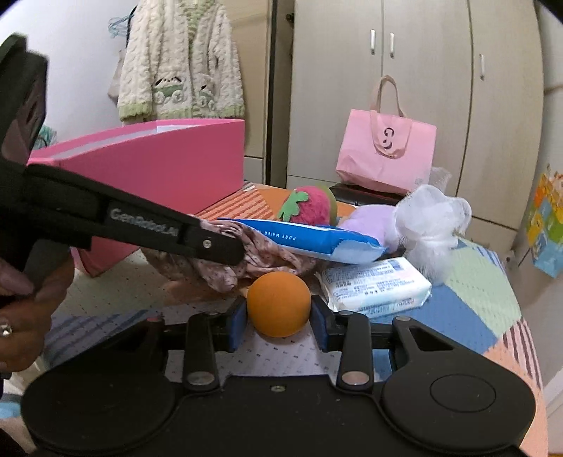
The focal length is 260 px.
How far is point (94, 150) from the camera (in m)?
0.166
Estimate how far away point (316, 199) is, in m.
0.252
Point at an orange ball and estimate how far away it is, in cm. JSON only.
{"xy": [278, 298], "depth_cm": 13.0}
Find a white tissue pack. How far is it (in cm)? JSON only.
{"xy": [382, 288], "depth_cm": 17.5}
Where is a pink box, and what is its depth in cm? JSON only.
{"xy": [182, 165], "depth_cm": 27.5}
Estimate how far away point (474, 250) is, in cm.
28.2
